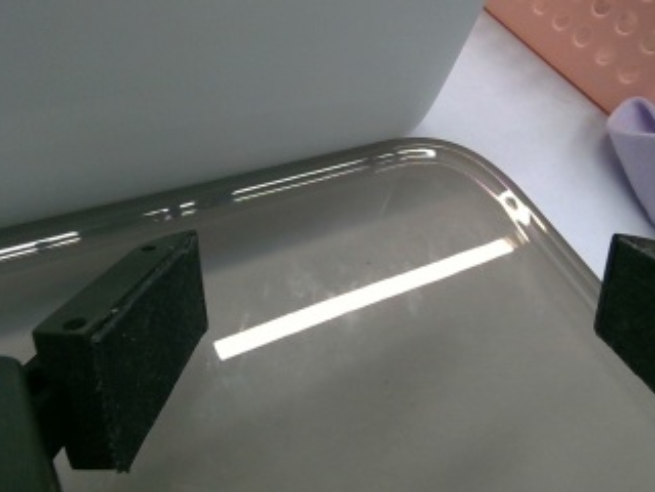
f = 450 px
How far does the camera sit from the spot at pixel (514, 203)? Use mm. 167 mm
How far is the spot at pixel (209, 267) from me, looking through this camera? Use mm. 128 mm
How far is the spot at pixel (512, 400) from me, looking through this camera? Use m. 0.119 m
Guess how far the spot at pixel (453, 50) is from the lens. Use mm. 144 mm
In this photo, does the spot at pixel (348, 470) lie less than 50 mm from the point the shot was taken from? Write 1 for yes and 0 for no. 0
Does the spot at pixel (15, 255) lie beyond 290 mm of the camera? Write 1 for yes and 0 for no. 0
